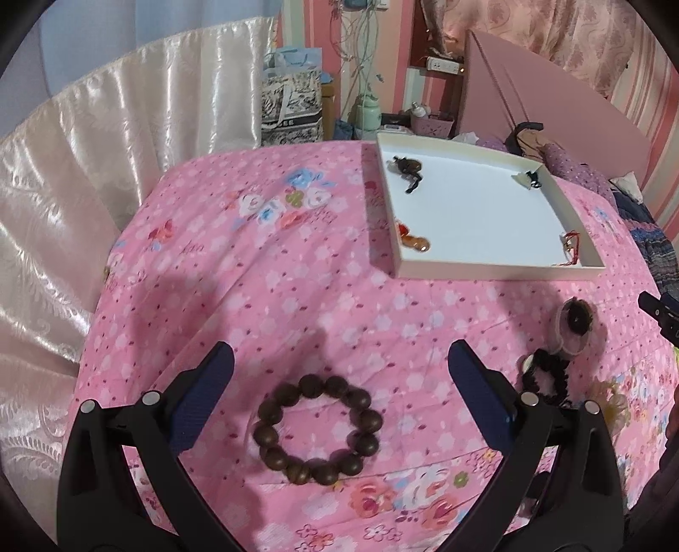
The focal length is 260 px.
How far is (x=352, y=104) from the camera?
40.59 inches

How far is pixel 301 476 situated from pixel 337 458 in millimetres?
32

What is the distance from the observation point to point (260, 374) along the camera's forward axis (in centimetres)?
19.9

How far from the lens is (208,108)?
17.48 inches

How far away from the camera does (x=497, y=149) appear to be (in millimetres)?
919

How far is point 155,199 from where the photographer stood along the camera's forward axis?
1.039 feet

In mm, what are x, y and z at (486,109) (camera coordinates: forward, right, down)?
(866, 658, -720)

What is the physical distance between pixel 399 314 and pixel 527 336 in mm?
145

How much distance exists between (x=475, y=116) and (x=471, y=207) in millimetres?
939

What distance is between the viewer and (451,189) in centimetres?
33.7

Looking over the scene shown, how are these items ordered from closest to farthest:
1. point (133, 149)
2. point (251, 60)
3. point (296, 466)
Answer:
point (296, 466), point (133, 149), point (251, 60)

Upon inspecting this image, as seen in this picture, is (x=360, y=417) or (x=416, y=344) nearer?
(x=360, y=417)

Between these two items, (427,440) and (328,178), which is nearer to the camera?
(427,440)

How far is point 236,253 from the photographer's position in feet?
0.84

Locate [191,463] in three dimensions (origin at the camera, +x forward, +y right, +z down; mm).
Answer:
(147, -122, 159)

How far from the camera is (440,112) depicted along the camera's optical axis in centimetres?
103.4

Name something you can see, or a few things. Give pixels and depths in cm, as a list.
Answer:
- white shallow tray (500, 269): 23.5 cm

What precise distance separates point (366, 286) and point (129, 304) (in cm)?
26.2
